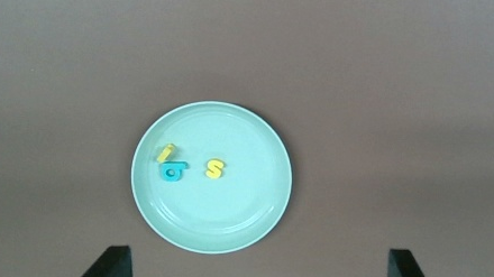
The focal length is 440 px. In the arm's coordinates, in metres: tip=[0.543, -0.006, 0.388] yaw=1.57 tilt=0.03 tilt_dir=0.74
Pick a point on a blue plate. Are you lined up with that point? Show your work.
Blue plate: pixel (206, 215)
Where the gripper would land: (274, 105)
Gap right in the image ≈ -0.093 m
Gap up in the image ≈ -0.145 m
Image right, in the arm's axes = (cos(yaw), sin(yaw)) = (cos(1.57), sin(1.57)) = (0.001, 1.000)
Image up, in the arm's axes = (-sin(yaw), cos(yaw)) = (-1.000, 0.001)
Move = gap right × image right + gap up × image up = -0.093 × (0.001, 1.000) + (-0.145) × (-1.000, 0.001) = (0.145, -0.093) m
Target = tip + move = (0.543, -0.006) + (0.145, -0.093) = (0.688, -0.099) m
Length of the move = √(0.145² + (-0.093)²) = 0.172 m
Lined up (within 0.02 m)? 0.172 ≥ 0.02, so no
